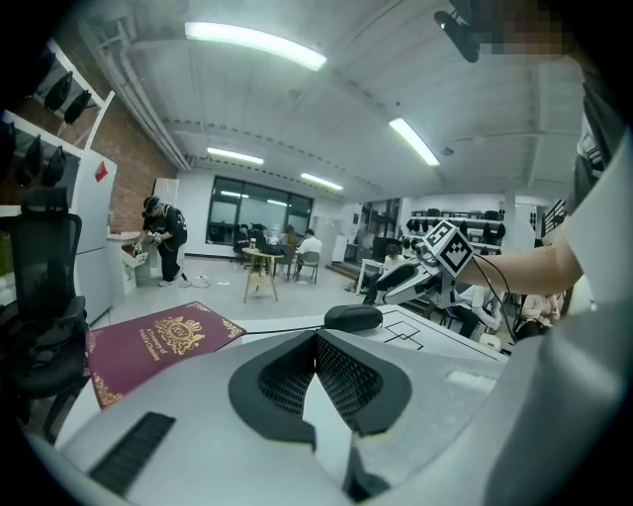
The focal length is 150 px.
Input: Give me the depth of the spot at pixel column 273, row 312. Reply in plain English.
Output: The depth is 1.82 meters.
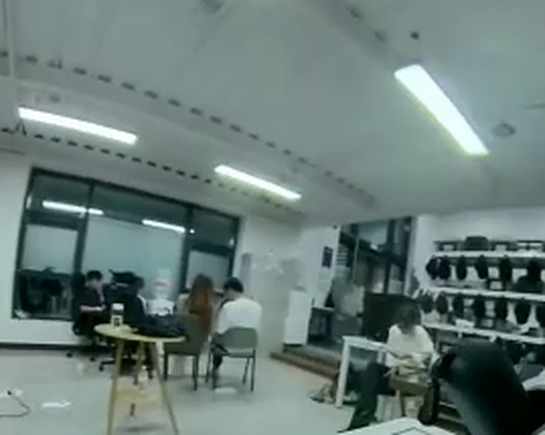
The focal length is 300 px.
Input: Give me the depth of the spot at pixel column 78, row 126. Reply in plain English.
Output: The depth is 3.00 meters.
